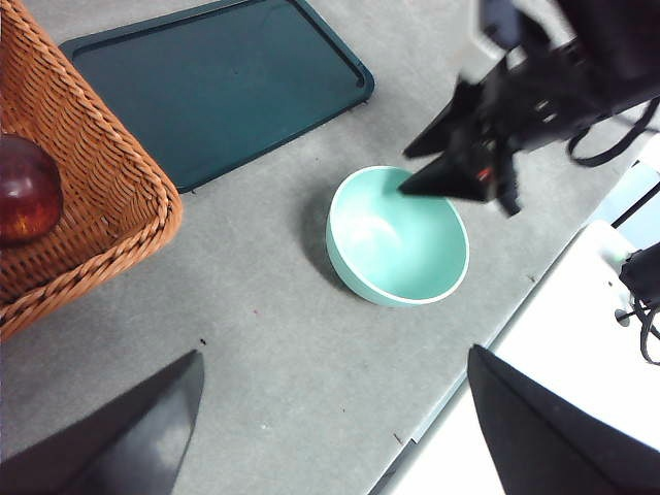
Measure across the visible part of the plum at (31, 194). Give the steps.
Physical size ≈ 5.9 cm
Edge pixels: (31, 141), (31, 239)
Apparent size = 239 − 141 = 98 px
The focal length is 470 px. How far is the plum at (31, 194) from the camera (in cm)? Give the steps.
Depth = focal length × physical size ÷ apparent size = 470 × 5.9 ÷ 98 = 28.3 cm
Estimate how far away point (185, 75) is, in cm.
42.0
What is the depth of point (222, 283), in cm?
35.3
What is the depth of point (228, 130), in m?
0.410
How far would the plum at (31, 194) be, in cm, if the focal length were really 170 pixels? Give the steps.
Depth = focal length × physical size ÷ apparent size = 170 × 5.9 ÷ 98 = 10.2 cm
